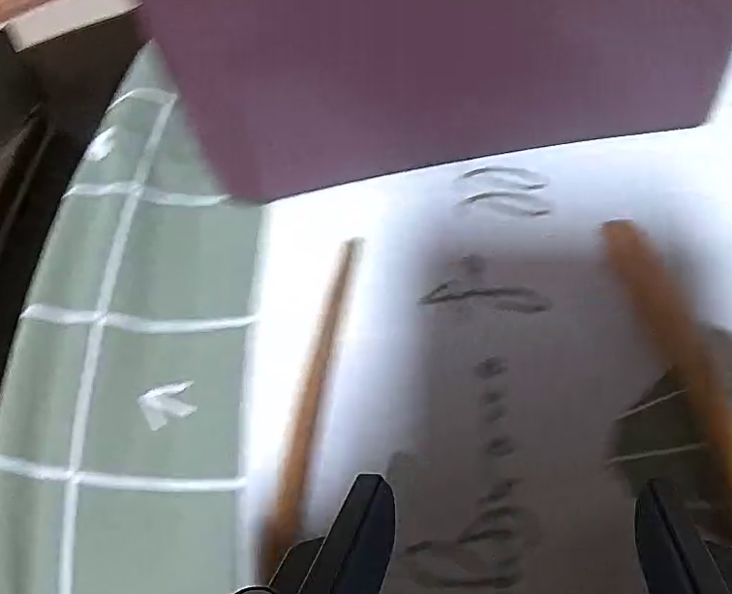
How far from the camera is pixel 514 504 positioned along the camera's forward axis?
0.417ft

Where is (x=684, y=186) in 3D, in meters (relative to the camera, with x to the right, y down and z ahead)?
(0.100, -0.038, 0.170)

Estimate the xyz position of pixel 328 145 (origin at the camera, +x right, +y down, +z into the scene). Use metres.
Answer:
(-0.012, -0.045, 0.176)

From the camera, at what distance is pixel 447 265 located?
16.7 centimetres

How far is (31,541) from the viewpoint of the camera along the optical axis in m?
0.131

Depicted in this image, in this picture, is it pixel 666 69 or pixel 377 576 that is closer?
pixel 377 576

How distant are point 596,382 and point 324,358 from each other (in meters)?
0.071

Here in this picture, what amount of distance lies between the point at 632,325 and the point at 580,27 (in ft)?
0.280

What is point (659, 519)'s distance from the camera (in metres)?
0.088

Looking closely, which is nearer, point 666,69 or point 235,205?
point 666,69

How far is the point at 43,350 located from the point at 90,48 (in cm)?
19.0

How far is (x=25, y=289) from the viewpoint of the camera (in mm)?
185

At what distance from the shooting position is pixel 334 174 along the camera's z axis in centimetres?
18.6

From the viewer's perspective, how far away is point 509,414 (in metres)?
0.140

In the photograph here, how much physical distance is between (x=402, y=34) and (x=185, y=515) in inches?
5.26

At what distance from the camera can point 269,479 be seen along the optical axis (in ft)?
0.463

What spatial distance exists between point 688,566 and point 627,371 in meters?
0.072

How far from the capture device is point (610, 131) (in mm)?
182

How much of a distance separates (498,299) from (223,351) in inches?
3.06

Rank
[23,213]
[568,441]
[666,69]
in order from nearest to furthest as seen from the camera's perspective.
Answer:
[568,441]
[666,69]
[23,213]

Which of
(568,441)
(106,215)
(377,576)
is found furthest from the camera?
(106,215)

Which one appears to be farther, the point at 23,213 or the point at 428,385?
the point at 23,213

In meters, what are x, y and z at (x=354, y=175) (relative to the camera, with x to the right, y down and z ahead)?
(-0.004, -0.038, 0.187)
